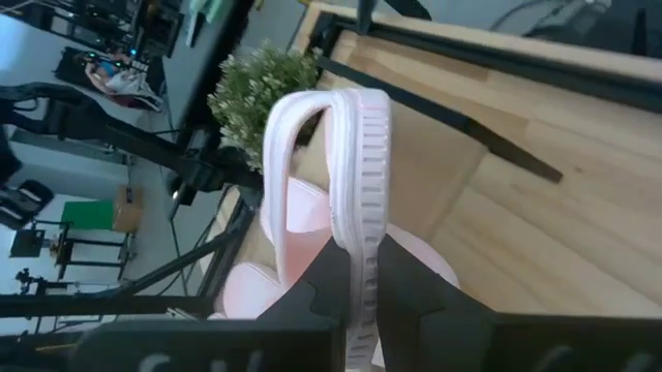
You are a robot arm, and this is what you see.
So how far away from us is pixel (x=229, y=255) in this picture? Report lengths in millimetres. ~810 millimetres.
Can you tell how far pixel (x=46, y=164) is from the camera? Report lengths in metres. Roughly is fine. ~5.56 metres.
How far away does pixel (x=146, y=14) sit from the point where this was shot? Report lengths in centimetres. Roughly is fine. ~352 centimetres.
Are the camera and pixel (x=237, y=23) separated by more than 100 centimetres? No.
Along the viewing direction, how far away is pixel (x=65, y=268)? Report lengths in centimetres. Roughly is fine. ~518 centimetres.
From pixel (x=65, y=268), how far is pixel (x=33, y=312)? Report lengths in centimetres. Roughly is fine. ~584 centimetres.
